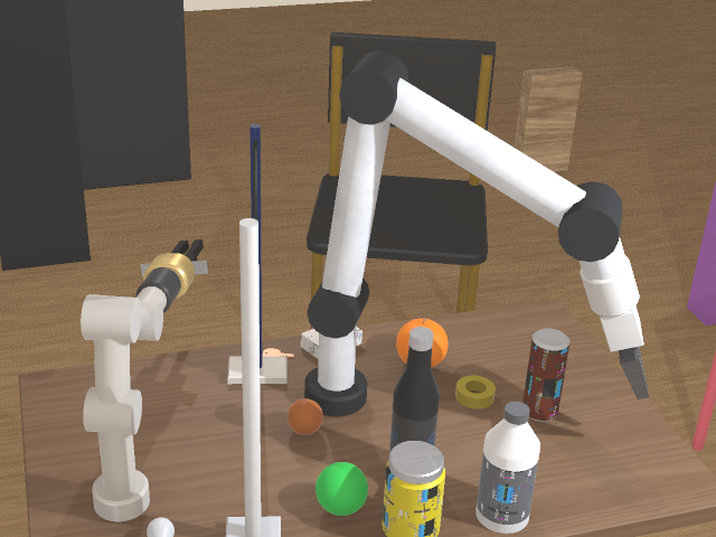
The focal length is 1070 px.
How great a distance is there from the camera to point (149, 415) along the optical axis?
1555 millimetres

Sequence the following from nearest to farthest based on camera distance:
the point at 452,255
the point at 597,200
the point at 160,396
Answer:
the point at 597,200 → the point at 160,396 → the point at 452,255

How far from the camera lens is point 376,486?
144.6 cm

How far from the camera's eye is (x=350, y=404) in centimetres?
156.2

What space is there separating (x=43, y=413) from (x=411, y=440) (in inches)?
21.56

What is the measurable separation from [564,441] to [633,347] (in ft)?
0.74

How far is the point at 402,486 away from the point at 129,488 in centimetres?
35.1

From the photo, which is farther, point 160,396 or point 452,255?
point 452,255

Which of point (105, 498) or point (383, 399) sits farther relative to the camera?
point (383, 399)

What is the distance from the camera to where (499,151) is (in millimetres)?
1301

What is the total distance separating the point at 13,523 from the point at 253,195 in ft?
4.24

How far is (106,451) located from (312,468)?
0.29 metres

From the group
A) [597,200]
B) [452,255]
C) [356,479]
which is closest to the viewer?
[597,200]

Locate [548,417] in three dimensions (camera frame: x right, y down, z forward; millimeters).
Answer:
(278, 218, 1575)

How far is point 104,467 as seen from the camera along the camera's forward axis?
1342 mm

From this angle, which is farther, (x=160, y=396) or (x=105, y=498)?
(x=160, y=396)

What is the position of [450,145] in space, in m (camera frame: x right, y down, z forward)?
(0.112, -0.149, 1.311)

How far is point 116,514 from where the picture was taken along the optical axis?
1.35 metres

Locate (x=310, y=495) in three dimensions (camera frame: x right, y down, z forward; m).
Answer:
(-0.063, 0.301, 1.425)

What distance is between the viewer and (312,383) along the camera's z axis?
158.1 cm

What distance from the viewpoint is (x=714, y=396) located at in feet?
8.55

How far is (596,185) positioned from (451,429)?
1.446 ft

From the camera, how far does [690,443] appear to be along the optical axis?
2710 millimetres
